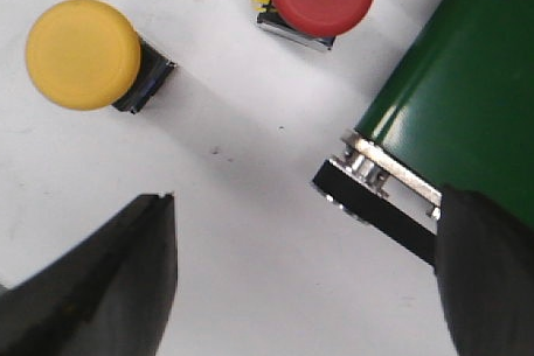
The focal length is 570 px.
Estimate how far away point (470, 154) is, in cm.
21.2
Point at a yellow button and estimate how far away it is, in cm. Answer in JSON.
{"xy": [83, 43], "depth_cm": 19.7}
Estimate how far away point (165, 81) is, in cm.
26.9
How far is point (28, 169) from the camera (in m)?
0.27
